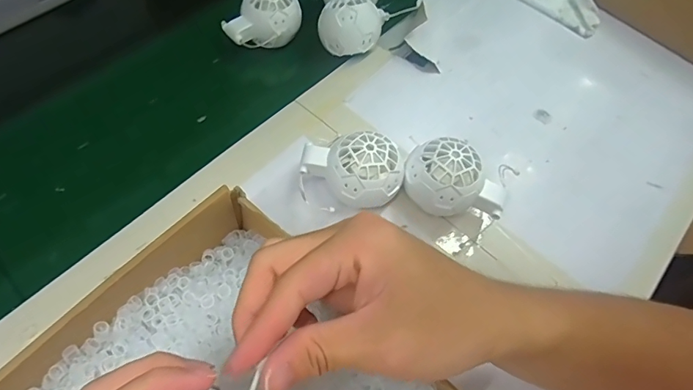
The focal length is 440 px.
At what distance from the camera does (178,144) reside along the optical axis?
42.7 centimetres

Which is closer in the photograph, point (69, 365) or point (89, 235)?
point (69, 365)

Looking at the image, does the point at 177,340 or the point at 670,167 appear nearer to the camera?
the point at 177,340

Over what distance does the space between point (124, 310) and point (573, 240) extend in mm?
357

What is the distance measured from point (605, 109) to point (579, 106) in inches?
1.09

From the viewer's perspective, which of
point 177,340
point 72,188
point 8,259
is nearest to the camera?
point 177,340

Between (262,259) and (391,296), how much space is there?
64 mm

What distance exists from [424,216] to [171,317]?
215 millimetres

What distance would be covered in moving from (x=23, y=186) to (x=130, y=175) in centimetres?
8.7

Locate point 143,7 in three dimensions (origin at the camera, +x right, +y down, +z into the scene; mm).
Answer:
(-482, -444, 987)

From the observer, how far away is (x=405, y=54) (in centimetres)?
46.4

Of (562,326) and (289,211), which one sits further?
(289,211)

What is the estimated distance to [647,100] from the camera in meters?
0.476

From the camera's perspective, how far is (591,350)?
0.239 meters

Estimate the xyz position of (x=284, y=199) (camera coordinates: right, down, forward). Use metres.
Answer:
(-0.053, 0.004, 0.373)

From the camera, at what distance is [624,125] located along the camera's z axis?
18.11 inches

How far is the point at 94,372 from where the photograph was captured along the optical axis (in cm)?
25.6

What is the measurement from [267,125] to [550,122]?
0.278 meters

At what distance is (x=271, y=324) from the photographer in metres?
0.189

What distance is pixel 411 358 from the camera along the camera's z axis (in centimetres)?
19.6

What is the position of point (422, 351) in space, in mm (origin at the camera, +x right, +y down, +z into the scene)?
(32, 67, 197)

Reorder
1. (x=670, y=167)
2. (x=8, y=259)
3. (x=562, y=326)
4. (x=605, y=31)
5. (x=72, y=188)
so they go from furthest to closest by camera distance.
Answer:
(x=605, y=31) → (x=670, y=167) → (x=72, y=188) → (x=8, y=259) → (x=562, y=326)

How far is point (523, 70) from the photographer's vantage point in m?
0.476
